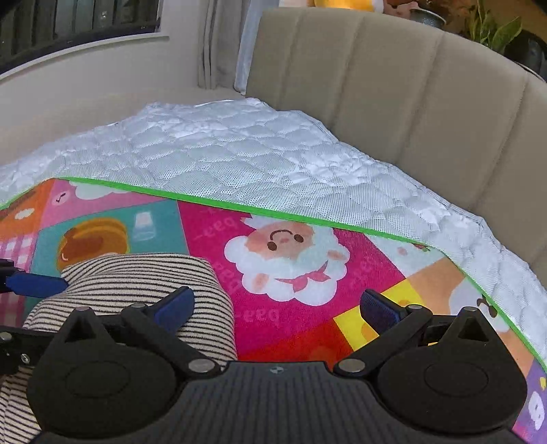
Compared to the point at <60, 202>, how much farther from the lens is the point at <489, 252>? Measure in centimetres. Reply in plain English.
Seen from the camera, the point at <489, 252> lies further off than the point at <60, 202> by about 7.2 cm.

What distance is there between the point at <489, 252> and the point at <382, 267>? Measure in centimetres. Reply in plain English.
Between the point at <489, 252> and the point at <382, 267>, the distance is 25.7 cm.

distance camera the point at <487, 237>
Measure in centimetres. Reply in plain English.
The camera sees the point at <487, 237> at a depth of 34.0 cm.

Is the point at <438, 415> nearer to the camera than the point at <382, 267>, or the other way round? Reply in plain English.
For the point at <382, 267> versus the point at <438, 415>, closer to the camera is the point at <438, 415>.

How far away from the viewer does the point at <316, 233> sit? Measure in centimetres. Reply in plain English.
The estimated depth of the point at <316, 233> from the camera is 27.4 cm.

How far does the camera sit from the point at <192, 231>? Measure in centimetres. Reply in plain English.
The estimated depth of the point at <192, 231> from the camera is 25.5 cm.

